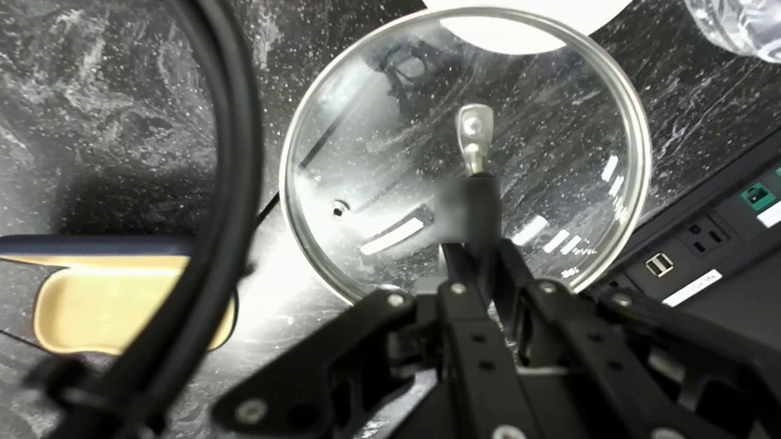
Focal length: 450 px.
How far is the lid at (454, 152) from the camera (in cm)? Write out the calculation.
Physical span ≈ 16.4 cm
Edges: (282, 160), (649, 143)
Span in pixels = sqrt((649 - 282)^2 + (160 - 143)^2) = 367 px
Distance from the camera = focal length * physical span / span in pixels = 450 * 16.4 / 367 = 20.1 cm
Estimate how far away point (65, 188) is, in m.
0.32
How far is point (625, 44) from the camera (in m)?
0.26
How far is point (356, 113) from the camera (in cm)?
19.3
